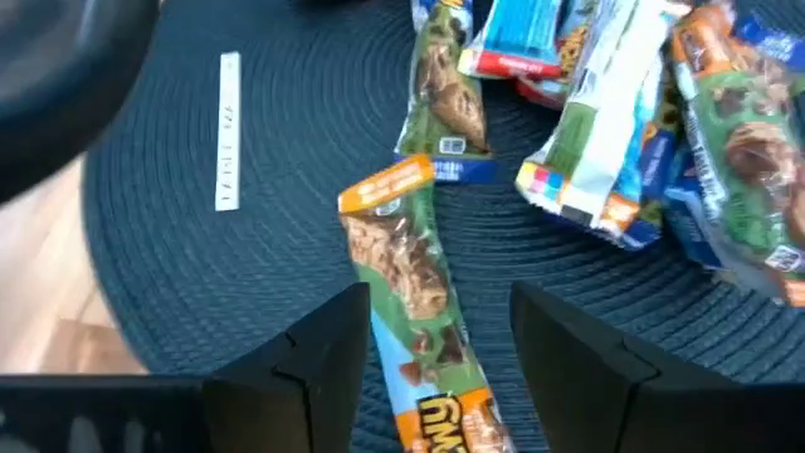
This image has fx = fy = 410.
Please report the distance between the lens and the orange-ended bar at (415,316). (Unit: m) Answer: 0.129 m
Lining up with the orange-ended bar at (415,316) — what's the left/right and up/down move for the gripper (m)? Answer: left by 0.007 m and down by 0.014 m
